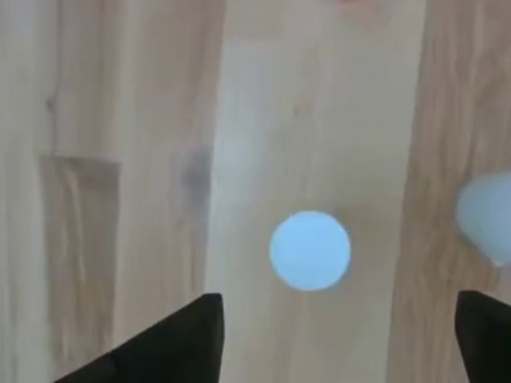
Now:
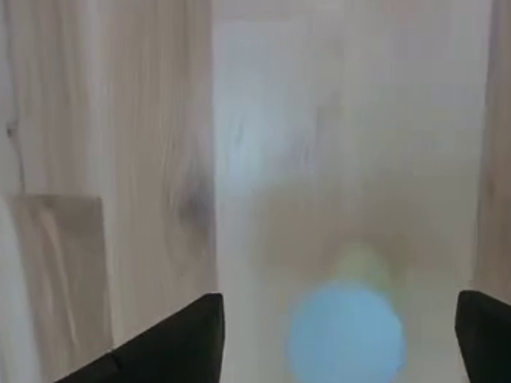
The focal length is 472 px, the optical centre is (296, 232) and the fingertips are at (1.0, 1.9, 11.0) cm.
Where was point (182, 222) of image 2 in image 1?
[183, 187]
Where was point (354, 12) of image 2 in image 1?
[329, 43]
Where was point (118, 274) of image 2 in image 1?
[126, 226]
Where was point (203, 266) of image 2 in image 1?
[197, 221]
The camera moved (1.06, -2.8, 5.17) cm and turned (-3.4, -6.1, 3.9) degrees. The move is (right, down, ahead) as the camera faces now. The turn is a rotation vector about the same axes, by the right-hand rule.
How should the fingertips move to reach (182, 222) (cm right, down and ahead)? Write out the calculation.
In image 1: (183, 187)
Lens distortion: small
With the camera's turn undone = (183, 187) rotated by (3.4, 6.1, -3.9) degrees = (231, 166)
Disparity in y = 166 - 222 = -56 px
Pixels from centre = 166 - 232 = -66 px
Depth = (focal length * move down - pixels from centre * move ahead) / disparity = (472 * (-2.8) - (-66) * 5.17) / (-56) = (-1321.6 - (-341.22)) / (-56) = -980.38 / (-56) = 17.5 cm
Right of the camera = (x - centre x) * depth / focal length = (182 - 296) * 17.5 / 472 = -4.2 cm
Down from the camera = (y - centre y) * depth / focal length = (222 - 232) * 17.5 / 472 = -0.4 cm
Offset = (right, down, depth) - fingertips = (-4.2, -0.4, 17.5) - (1.0, 1.9, 11.0) = (-5.2, -2.3, 6.5) cm
Between the fingers? no
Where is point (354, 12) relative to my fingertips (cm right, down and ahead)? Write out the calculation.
In image 1: (329, 43)
Lens distortion: small, but the point shifts too little to triangulate reliably
Estimated depth ~ 14.6 cm
Right of the camera = (x - centre x) * depth / focal length = (354 - 296) * 14.6 / 472 = 1.8 cm
Down from the camera = (y - centre y) * depth / focal length = (12 - 232) * 14.6 / 472 = -6.8 cm
Offset = (right, down, depth) - fingertips = (1.8, -6.8, 14.6) - (1.0, 1.9, 11.0) = (0.8, -8.7, 3.6) cm
Between the fingers? no
